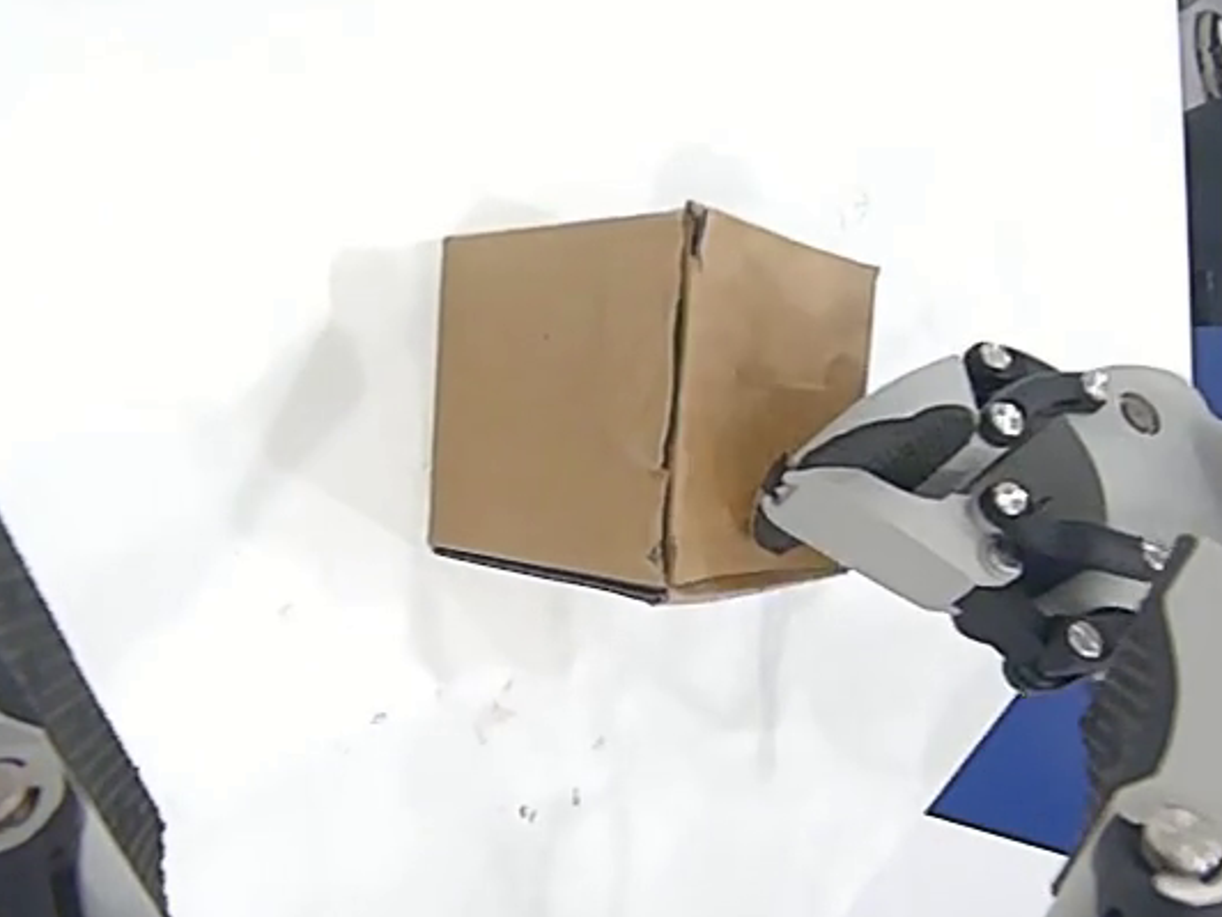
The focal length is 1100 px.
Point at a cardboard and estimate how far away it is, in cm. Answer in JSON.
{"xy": [621, 373], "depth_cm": 24.3}
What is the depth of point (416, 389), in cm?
28.2
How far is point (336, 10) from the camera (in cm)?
25.5
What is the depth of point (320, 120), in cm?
25.5
